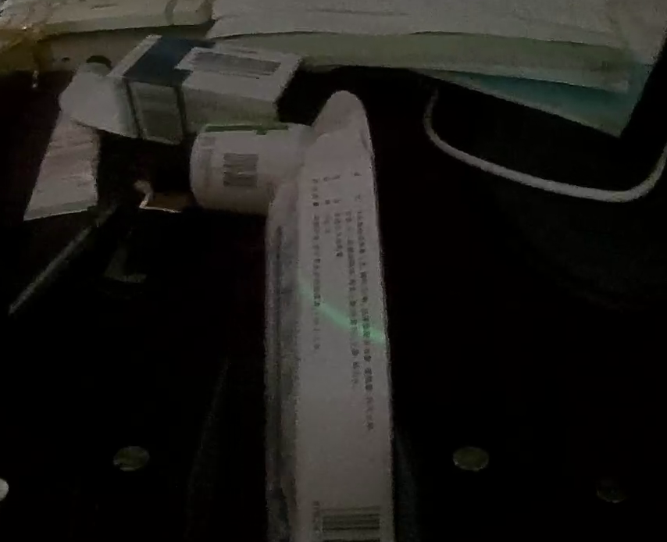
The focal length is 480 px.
How much farther the spot at pixel x=194, y=185 is than the long white packet at x=346, y=456 from the camera: 8 cm.
Along the camera's viewing axis, the spot at pixel x=164, y=62 is 17 cm out.
The actual distance between the long white packet at x=346, y=456 and the spot at pixel x=176, y=8 is close to 25 cm.
